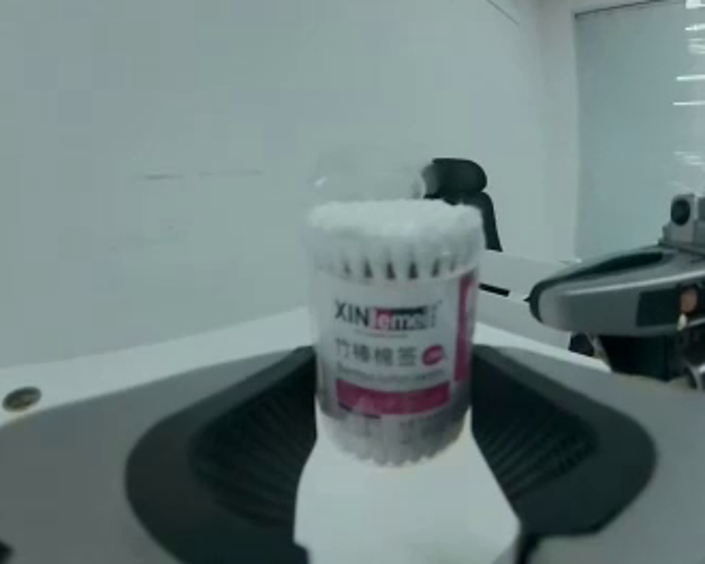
* **point (x=558, y=142) vs the pink label nearer:** The pink label
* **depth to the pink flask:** Pink flask not visible
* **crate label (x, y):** Crate label not visible
* **true distance point (x=558, y=199) to point (x=588, y=69):** 1.08 meters
